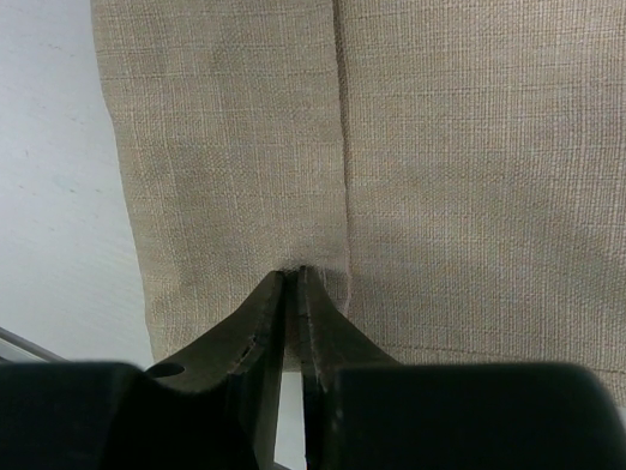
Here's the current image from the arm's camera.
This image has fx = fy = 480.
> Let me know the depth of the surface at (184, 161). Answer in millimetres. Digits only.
146
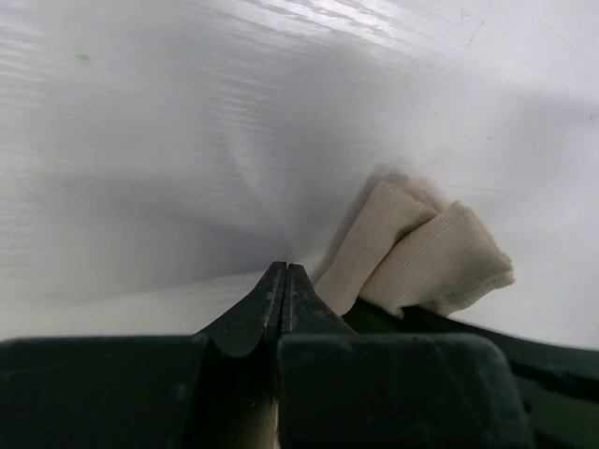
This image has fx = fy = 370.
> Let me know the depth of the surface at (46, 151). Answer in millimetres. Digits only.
101
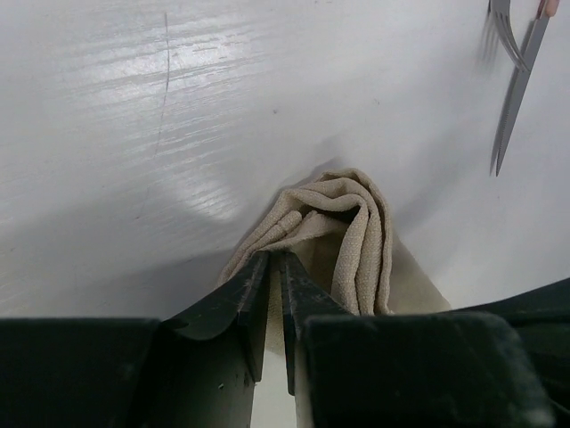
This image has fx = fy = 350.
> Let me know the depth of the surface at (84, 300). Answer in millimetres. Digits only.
118
